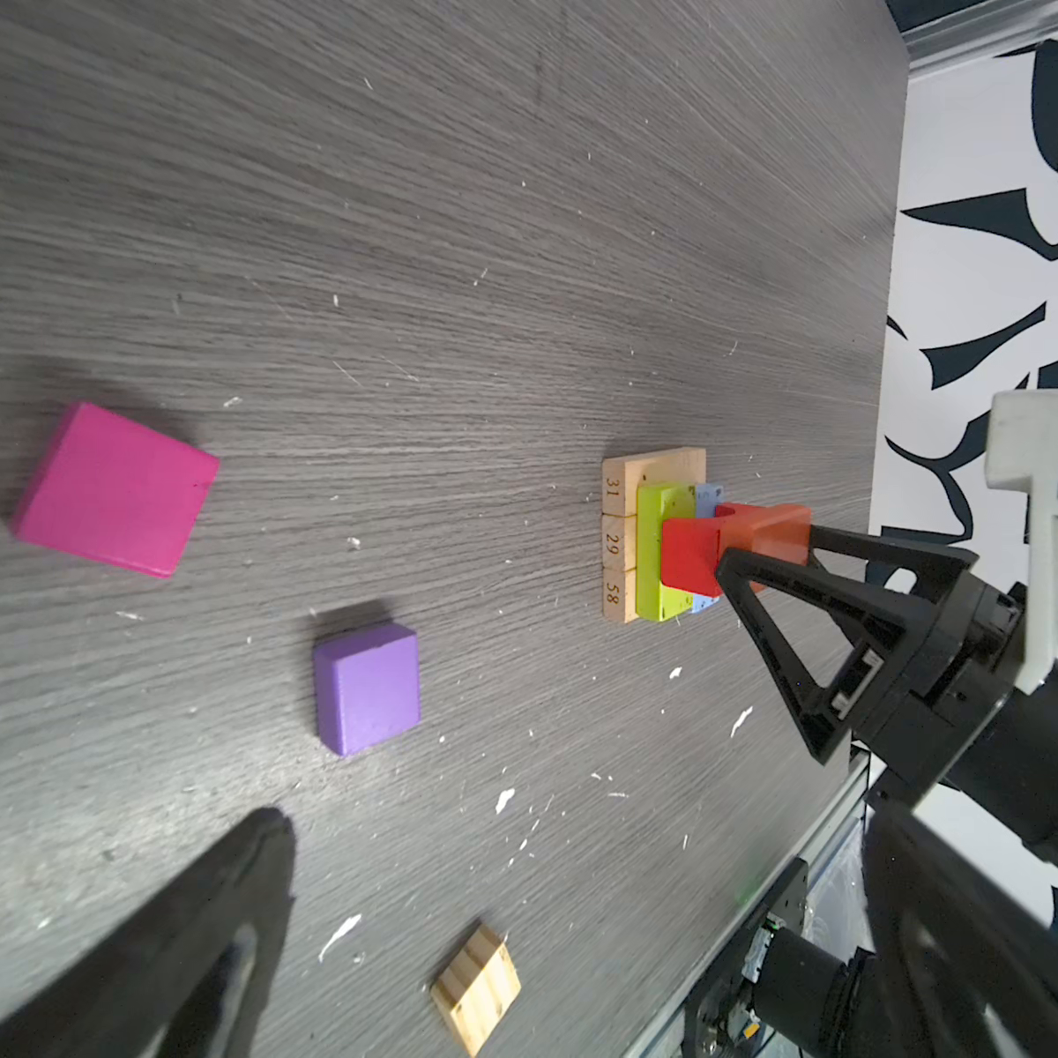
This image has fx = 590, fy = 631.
Not the length, the width: how wide is the purple cube at (x=365, y=663)? (in centimeters) A rough figure will do.
Answer: 3
what's the real distance the orange block at (x=771, y=531) to the magenta cube at (x=112, y=501)
(in centimeters) A rough figure will do.
Answer: 22
What's the z-distance of the orange block at (x=771, y=531) from the camera? (in centimeters) A rough figure will do.
Answer: 25
